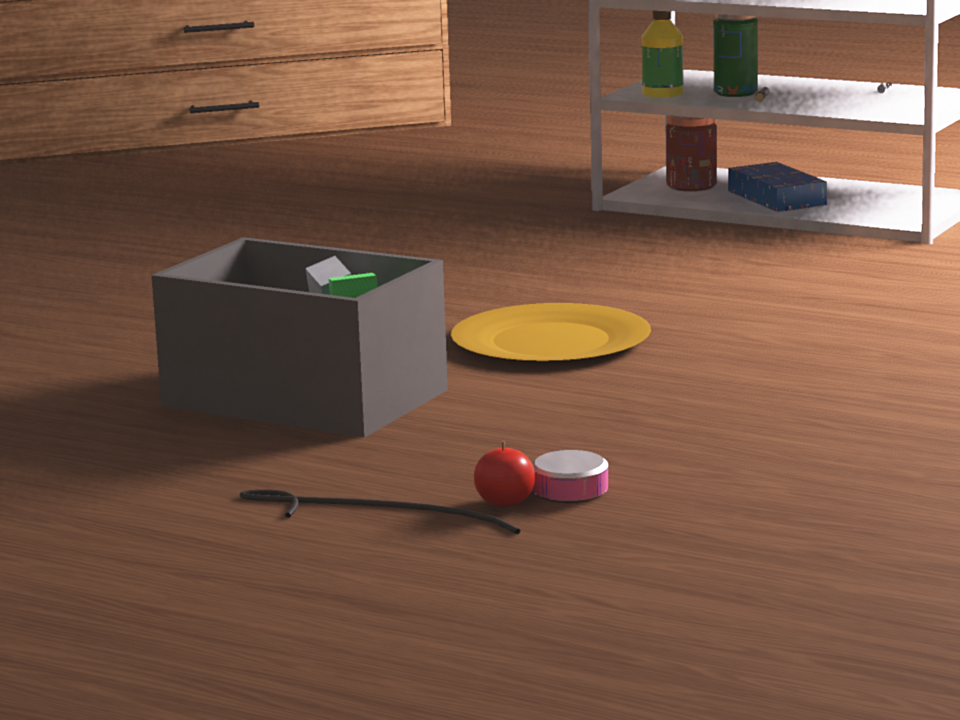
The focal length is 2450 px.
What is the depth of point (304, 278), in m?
3.14
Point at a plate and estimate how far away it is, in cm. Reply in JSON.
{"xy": [551, 331], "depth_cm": 331.1}
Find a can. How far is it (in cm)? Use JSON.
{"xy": [570, 476], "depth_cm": 268.2}
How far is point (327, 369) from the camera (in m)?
2.93
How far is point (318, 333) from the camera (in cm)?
291.9
